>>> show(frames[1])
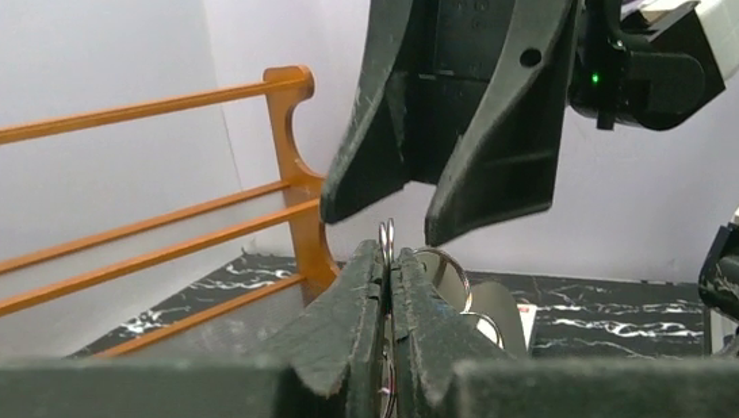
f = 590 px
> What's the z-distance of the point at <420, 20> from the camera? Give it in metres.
approx. 0.246 m
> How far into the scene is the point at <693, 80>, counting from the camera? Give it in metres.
approx. 0.320 m
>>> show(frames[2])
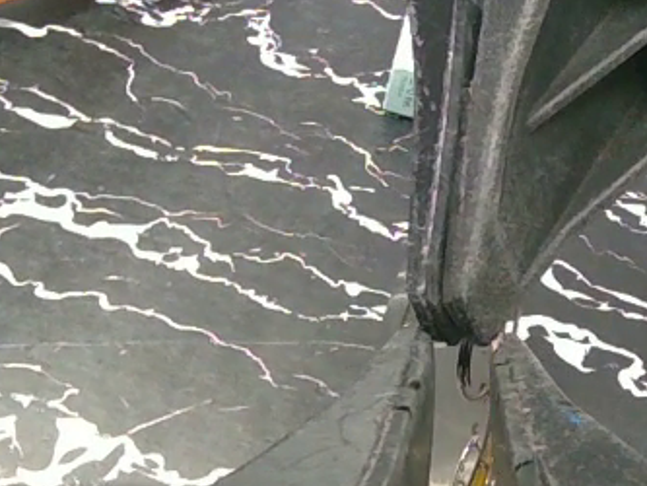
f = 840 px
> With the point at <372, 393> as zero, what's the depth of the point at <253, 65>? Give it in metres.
approx. 0.354 m
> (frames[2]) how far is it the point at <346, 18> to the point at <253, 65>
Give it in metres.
approx. 0.079 m
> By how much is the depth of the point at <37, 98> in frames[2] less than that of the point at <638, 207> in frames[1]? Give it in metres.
0.317 m
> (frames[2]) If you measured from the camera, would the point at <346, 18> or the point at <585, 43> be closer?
the point at <585, 43>
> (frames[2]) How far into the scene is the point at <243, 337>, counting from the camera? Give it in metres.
approx. 0.339 m
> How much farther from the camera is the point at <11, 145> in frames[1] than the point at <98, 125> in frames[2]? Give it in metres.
0.284 m
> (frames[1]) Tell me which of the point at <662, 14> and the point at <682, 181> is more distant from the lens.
the point at <682, 181>
